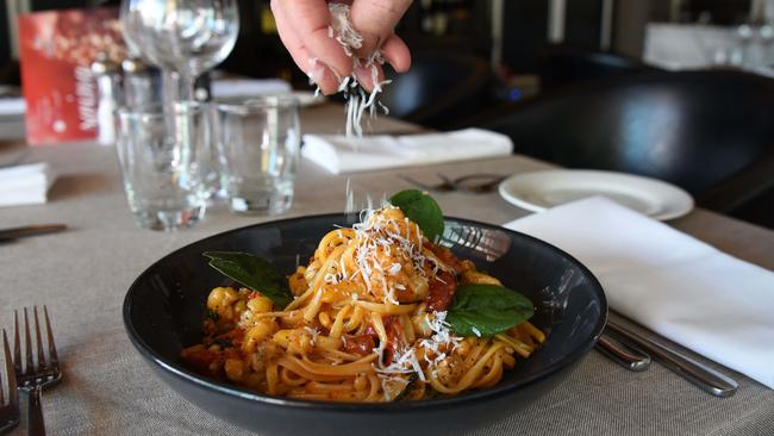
So how long's the drinking glass seen at (164, 163), in mm? A rough figure will do.
Answer:
94
Could you tell me whether the drinking glass seen at (164, 163) would fit into a gap 100 mm wide?
Answer:
yes
How long is it, the white plate seen at (592, 186), in mm? A rough figure will do.
Answer:
159
Length of the straight line joining the knife seen at (679, 362) and the drinking glass seen at (164, 163), in mm? A rough figure will do.
Answer:
435
How far do you reckon the white plate seen at (592, 186) is from the white cloth napkin seen at (401, 150), in mm? A rough figure will do.
Answer:
187
